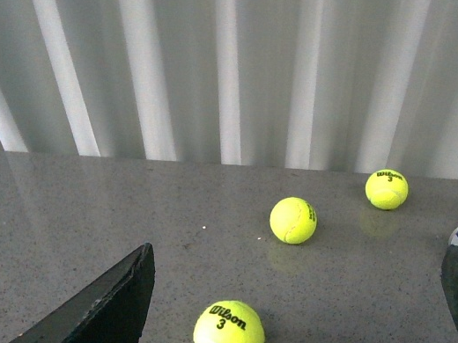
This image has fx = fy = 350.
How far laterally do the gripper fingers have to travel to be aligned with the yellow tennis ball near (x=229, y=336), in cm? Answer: 4.0 to the left
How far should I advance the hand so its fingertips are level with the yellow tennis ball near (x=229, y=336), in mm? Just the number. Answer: 133
